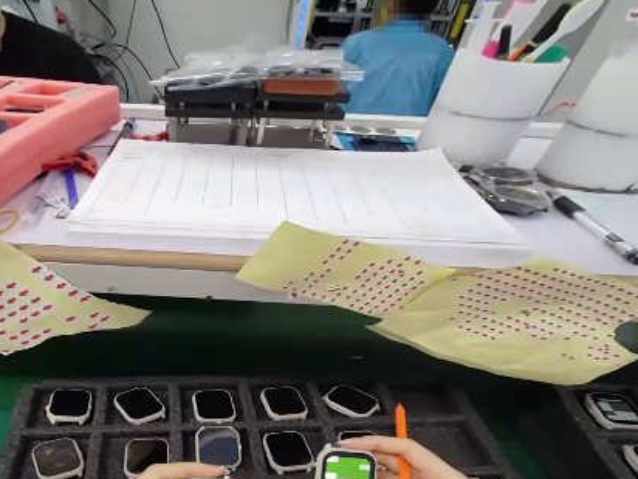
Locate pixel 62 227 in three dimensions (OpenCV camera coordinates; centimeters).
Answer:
(-16.2, -1.5, 30.7)

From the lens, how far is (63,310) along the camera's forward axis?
329 millimetres

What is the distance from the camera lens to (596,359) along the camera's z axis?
0.398m

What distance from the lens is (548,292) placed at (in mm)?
361

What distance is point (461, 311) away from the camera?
1.201ft

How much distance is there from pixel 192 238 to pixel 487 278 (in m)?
0.188

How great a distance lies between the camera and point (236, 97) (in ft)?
1.629

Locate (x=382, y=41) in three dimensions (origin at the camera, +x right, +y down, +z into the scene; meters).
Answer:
(0.189, -0.916, 2.300)

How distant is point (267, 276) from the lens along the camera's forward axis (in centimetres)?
32.2

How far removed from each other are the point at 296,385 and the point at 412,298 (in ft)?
0.651

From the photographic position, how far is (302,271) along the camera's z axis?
12.75 inches

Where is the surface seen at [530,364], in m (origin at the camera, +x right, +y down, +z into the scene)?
(0.160, 0.127, 0.403)

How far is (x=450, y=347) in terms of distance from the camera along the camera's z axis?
38.9 cm

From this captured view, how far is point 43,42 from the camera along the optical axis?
1.032 meters
